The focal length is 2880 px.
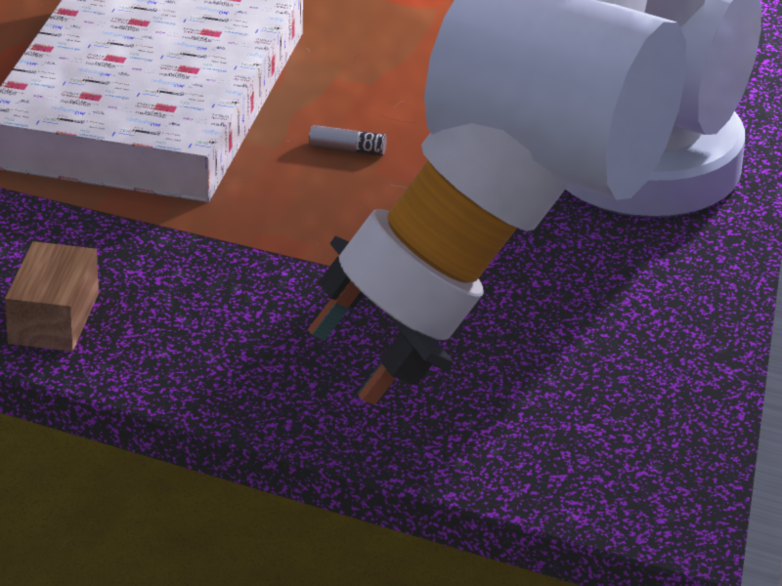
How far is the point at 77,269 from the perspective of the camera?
5.692 ft

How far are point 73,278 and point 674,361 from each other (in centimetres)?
36.5

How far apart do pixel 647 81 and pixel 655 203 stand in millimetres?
366

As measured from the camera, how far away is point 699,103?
1802mm

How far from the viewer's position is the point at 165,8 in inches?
78.60

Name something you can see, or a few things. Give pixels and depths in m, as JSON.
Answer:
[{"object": "block", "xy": [52, 296], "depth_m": 1.711}]

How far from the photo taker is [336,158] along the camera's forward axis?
190.7 centimetres

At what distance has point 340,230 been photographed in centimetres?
183.7

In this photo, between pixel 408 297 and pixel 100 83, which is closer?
pixel 408 297

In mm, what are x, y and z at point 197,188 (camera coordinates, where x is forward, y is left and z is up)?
(1858, 125, 68)

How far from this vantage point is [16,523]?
9.827 ft

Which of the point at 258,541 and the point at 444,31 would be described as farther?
the point at 258,541

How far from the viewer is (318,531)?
2.996 metres

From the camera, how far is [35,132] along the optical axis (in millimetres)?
1864

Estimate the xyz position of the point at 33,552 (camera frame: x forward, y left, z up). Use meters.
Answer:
(2.957, 0.367, -0.267)

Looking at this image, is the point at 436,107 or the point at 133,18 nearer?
the point at 436,107

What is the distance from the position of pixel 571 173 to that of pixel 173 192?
1.452ft

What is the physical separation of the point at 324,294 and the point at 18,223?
0.688ft
